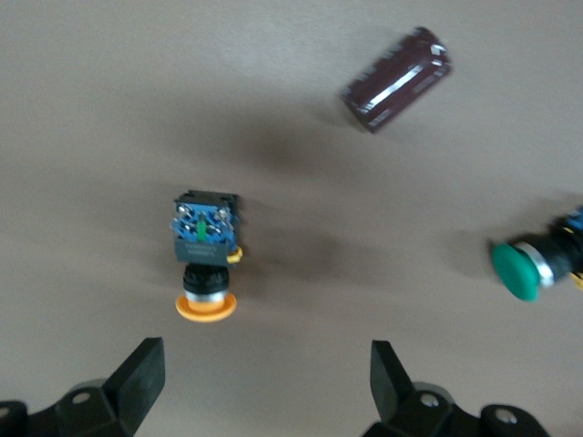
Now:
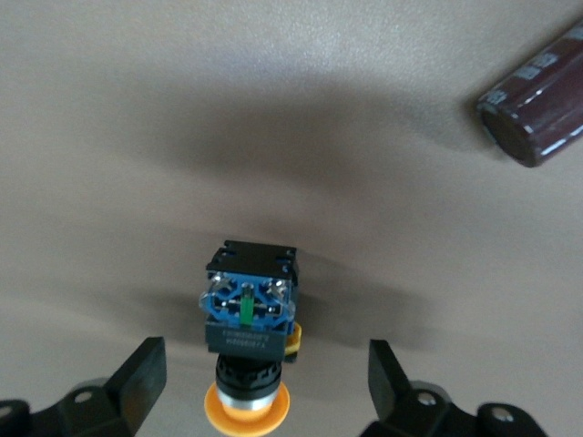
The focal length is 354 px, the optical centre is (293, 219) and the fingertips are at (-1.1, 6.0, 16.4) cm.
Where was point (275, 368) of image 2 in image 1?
[223, 274]
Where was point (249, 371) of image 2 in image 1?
[204, 274]
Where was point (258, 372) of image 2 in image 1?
[210, 275]
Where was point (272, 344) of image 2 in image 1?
[219, 253]
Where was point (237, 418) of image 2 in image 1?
[198, 310]
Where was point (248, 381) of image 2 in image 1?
[204, 280]
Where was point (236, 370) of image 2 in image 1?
[196, 274]
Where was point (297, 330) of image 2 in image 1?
[238, 250]
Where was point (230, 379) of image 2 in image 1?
[192, 280]
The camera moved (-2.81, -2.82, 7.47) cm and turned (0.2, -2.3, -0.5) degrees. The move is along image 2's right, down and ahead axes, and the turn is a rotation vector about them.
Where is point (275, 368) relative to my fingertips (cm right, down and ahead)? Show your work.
Match in image 1: (223, 274)
Lens distortion: small
With the camera's turn undone = (223, 274) rotated by (-0.2, 2.3, 0.5) degrees = (237, 274)
Disparity in y = 274 - 368 = -94 px
Pixels from centre = 274 - 219 = 55 px
Depth = (focal length × move down - pixels from centre × move ahead) / disparity = (354 × (-2.82) - 55 × 7.47) / (-94) = (-998.28 - 410.85) / (-94) = -1409.13 / (-94) = 15.0 cm
Right of the camera = (x - centre x) × depth / focal length = (275 - 293) × 15.0 / 354 = -0.8 cm
Down from the camera = (y - centre y) × depth / focal length = (368 - 219) × 15.0 / 354 = 6.3 cm
Offset = (right, down, depth) - fingertips = (-0.8, 6.3, 15.0) - (-1.1, 6.0, 16.4) = (0.3, 0.3, -1.4) cm
Would closing now pinch that exact spot? yes
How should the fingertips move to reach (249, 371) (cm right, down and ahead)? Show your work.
Match in image 1: (204, 274)
Lens distortion: small
With the camera's turn undone = (204, 274) rotated by (-0.2, 2.3, 0.5) degrees = (218, 274)
Disparity in y = 274 - 371 = -97 px
Pixels from centre = 274 - 219 = 55 px
Depth = (focal length × move down - pixels from centre × move ahead) / disparity = (354 × (-2.82) - 55 × 7.47) / (-97) = (-998.28 - 410.85) / (-97) = -1409.13 / (-97) = 14.5 cm
Right of the camera = (x - centre x) × depth / focal length = (249 - 293) × 14.5 / 354 = -1.8 cm
Down from the camera = (y - centre y) × depth / focal length = (371 - 219) × 14.5 / 354 = 6.2 cm
Offset = (right, down, depth) - fingertips = (-1.8, 6.2, 14.5) - (-1.1, 6.0, 16.4) = (-0.7, 0.2, -1.9) cm
Would closing now pinch that exact spot? yes
